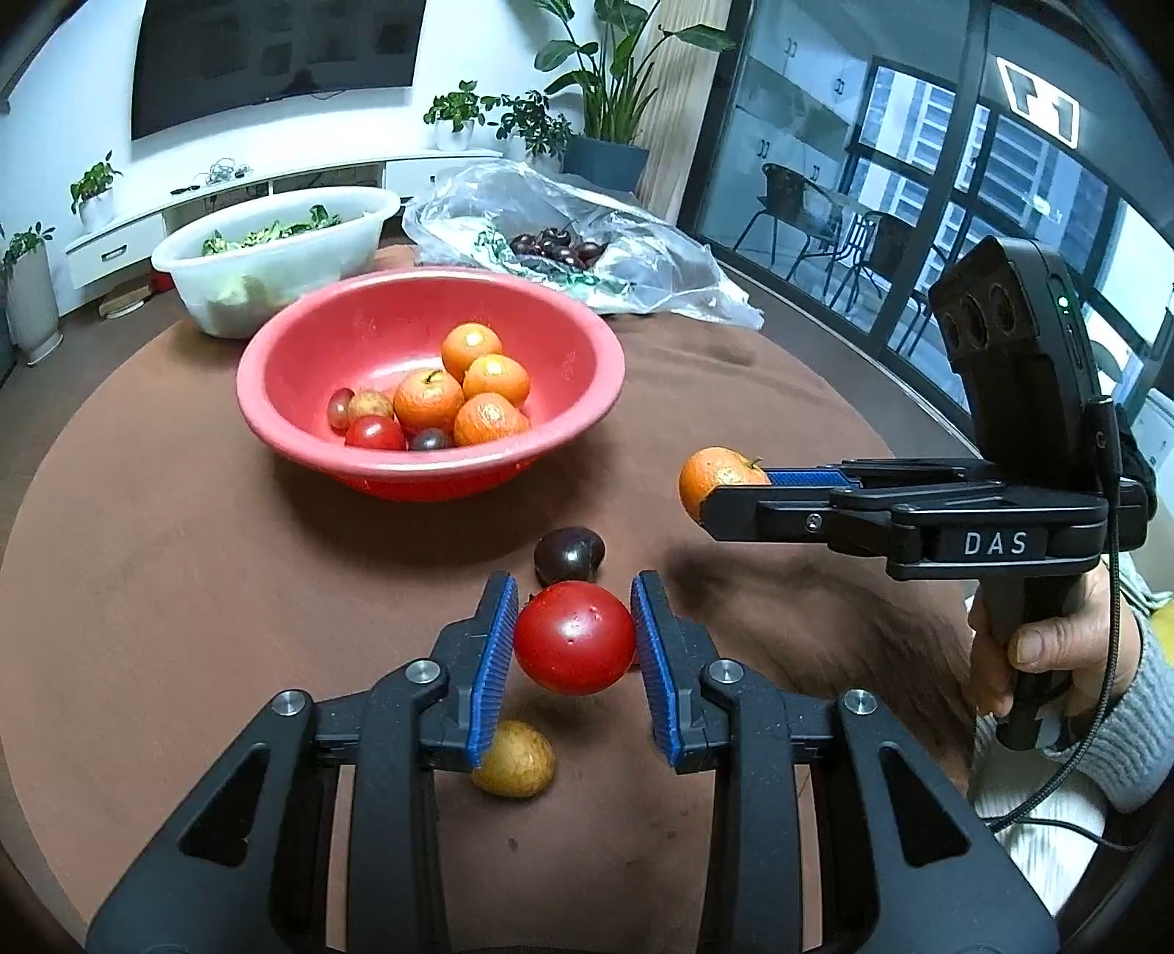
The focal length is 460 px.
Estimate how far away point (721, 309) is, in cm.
35.4
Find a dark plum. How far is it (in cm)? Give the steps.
Location: (569, 555)
Endpoints: (533, 560), (605, 551)
Size in pixels = sqrt((605 - 533)**2 + (560 - 551)**2) = 73 px
Actual size ~ 3.0 cm
Distance from the camera = focal length * actual size / size in pixels = 460 * 3.0 / 73 = 18.9 cm
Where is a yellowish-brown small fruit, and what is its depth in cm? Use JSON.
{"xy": [514, 759], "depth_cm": 11.7}
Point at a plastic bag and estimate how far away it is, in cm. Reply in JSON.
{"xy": [660, 264], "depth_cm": 38.9}
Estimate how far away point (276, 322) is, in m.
0.204
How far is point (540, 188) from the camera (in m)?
0.370
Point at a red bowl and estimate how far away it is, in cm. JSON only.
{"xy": [293, 351], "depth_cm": 21.2}
